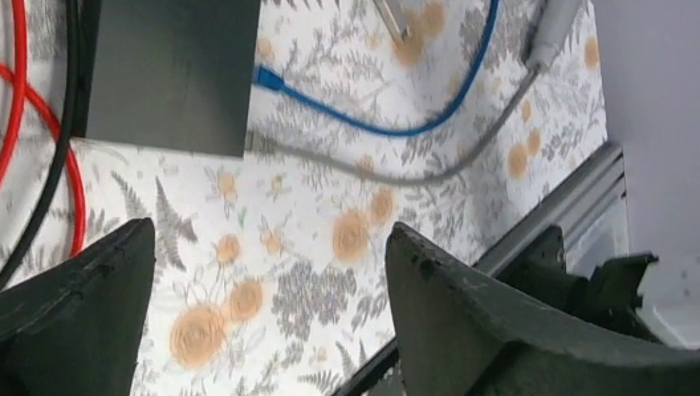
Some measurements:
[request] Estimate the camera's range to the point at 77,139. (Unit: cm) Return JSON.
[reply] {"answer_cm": 28.8}
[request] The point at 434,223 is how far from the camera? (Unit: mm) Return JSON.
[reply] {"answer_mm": 536}
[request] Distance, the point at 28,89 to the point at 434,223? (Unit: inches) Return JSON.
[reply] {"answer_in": 14.5}
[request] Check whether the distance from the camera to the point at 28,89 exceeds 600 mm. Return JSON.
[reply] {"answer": false}
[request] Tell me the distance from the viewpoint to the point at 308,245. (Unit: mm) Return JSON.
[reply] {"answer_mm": 423}
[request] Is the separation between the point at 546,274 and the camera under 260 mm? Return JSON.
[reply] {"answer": false}
